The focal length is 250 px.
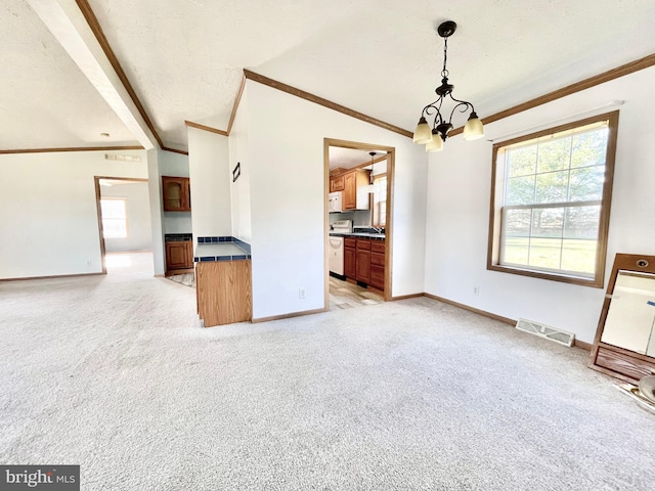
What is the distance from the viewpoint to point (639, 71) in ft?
6.57

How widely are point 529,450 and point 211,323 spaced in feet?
9.29

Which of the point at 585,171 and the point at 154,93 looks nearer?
the point at 585,171

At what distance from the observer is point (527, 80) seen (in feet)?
7.89

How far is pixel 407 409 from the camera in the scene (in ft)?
5.20

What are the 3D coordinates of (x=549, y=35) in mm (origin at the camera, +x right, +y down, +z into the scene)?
(1670, -1585, 1910)

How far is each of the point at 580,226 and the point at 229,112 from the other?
4497 mm

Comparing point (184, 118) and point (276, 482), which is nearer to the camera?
point (276, 482)

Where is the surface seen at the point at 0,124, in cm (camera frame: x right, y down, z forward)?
(-517, -192, 401)

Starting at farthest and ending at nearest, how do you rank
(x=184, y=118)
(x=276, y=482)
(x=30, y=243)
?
(x=30, y=243)
(x=184, y=118)
(x=276, y=482)

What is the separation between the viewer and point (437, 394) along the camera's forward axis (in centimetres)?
173

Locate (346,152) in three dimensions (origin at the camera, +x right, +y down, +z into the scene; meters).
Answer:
(0.37, -1.81, 4.95)

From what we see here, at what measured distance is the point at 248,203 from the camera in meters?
2.96

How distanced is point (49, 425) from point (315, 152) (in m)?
3.08

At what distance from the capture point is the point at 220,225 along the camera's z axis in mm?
4691

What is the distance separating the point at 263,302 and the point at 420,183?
279 centimetres

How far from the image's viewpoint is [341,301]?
3750 millimetres

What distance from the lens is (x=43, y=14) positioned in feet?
5.72

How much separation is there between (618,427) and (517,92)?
2.85 metres

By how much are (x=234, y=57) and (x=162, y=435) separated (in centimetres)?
307

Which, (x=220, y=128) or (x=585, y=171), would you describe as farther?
(x=220, y=128)

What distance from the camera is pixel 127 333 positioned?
267 centimetres

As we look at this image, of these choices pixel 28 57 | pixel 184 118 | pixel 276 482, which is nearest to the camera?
pixel 276 482
